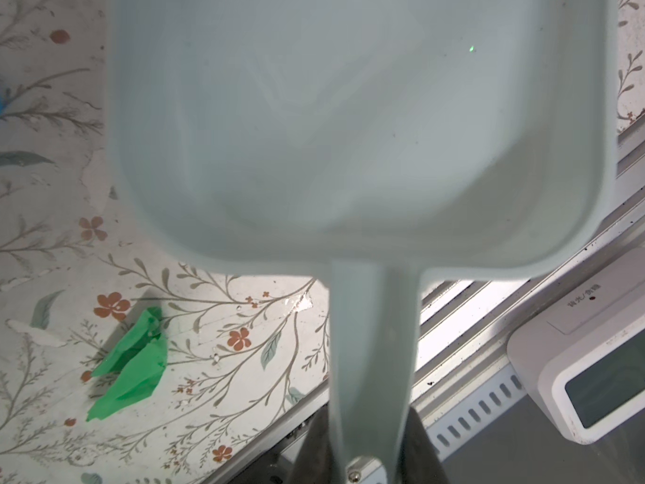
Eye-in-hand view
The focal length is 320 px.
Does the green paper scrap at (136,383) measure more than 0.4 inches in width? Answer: Yes.
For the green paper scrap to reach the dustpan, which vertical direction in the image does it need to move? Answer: Up.
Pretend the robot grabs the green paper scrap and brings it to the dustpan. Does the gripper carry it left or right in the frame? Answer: Right.
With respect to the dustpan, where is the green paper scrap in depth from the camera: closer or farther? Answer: Farther.
